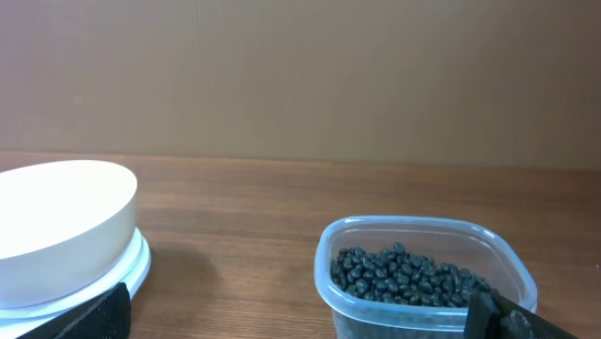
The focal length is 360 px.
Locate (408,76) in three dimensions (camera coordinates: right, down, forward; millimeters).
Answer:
(168, -144, 557)

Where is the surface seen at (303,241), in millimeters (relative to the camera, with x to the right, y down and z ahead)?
(4, 85, 425)

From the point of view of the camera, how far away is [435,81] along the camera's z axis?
556mm

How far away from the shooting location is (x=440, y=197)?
517mm

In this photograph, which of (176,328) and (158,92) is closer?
(176,328)

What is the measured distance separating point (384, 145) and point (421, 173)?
78 millimetres

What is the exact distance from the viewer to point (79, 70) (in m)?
0.603

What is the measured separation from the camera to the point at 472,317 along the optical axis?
95 mm

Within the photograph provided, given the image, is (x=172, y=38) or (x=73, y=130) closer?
(x=172, y=38)

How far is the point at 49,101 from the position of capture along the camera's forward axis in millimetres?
632

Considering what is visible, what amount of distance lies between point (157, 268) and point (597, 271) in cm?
47.2

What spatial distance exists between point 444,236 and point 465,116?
0.320 metres

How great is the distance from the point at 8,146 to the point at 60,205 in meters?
0.440

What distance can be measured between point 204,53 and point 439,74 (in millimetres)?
369

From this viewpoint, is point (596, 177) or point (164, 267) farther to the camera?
point (596, 177)

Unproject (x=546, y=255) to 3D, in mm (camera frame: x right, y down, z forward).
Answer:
(280, 98, 399)

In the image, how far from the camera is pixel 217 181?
56.1 cm

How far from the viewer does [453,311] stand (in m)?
0.232

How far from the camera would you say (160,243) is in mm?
420

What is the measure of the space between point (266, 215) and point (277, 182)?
0.311 feet

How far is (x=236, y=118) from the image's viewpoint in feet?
2.013

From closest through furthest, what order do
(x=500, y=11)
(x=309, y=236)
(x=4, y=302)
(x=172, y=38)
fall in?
(x=4, y=302)
(x=309, y=236)
(x=500, y=11)
(x=172, y=38)

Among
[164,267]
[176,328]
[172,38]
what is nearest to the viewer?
[176,328]
